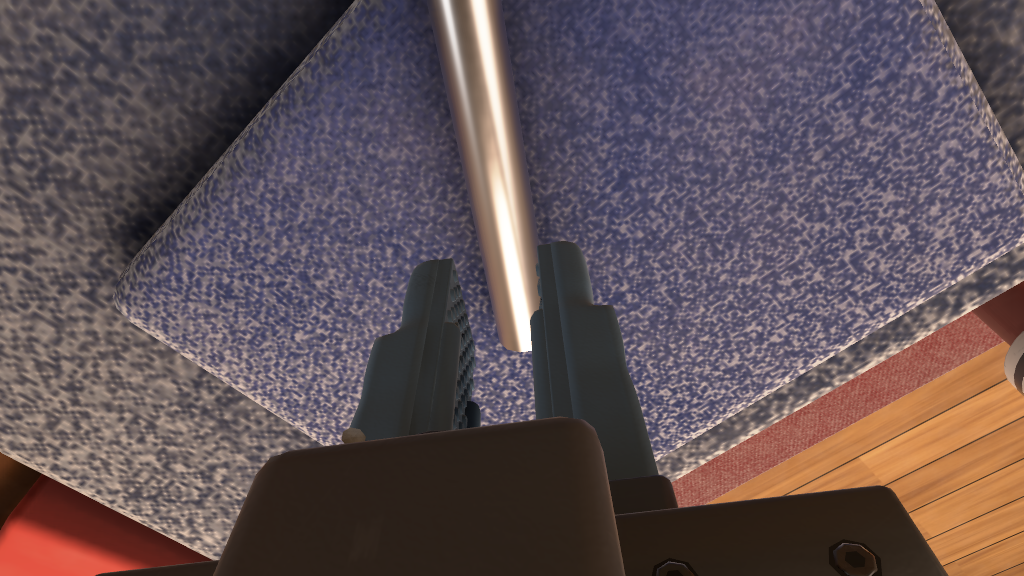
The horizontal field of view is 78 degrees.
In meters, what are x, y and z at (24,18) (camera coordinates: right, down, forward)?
(-0.158, -0.088, 0.204)

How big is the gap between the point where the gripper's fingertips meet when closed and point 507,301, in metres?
0.051

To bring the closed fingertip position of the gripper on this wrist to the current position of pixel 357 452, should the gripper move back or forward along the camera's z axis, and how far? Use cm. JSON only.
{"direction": "back", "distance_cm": 10.3}

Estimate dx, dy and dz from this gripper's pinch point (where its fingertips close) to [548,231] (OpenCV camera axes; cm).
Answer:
(1.5, -2.2, 5.9)

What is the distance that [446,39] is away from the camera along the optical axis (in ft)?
0.545

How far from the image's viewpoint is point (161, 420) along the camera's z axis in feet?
0.983

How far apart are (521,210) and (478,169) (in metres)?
0.019

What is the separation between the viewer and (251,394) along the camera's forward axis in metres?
0.256

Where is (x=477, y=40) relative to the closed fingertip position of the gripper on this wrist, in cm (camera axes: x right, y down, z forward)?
(-0.7, -6.7, 0.6)

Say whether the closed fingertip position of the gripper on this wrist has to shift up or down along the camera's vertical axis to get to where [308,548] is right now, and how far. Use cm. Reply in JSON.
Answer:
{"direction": "down", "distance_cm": 1.7}

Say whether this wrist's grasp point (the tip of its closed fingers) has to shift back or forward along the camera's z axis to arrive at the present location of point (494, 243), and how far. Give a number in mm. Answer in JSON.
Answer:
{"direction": "forward", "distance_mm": 39}

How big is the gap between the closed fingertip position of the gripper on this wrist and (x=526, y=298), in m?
0.050

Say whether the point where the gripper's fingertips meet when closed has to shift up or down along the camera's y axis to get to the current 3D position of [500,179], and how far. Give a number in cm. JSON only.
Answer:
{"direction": "up", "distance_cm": 3.5}

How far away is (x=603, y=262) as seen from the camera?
22.4 cm

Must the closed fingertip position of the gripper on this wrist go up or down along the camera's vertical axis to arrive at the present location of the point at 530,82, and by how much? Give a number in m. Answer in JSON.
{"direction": "up", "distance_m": 0.065}

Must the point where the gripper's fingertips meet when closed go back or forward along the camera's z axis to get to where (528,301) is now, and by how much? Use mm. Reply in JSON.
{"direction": "forward", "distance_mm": 51}

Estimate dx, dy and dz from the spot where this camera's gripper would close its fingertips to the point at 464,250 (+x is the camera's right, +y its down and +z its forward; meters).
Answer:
(-0.015, -0.016, 0.062)

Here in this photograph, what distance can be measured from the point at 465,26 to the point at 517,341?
103mm

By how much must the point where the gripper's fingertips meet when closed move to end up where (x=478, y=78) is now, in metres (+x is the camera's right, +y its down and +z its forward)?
(-0.007, -0.059, 0.011)
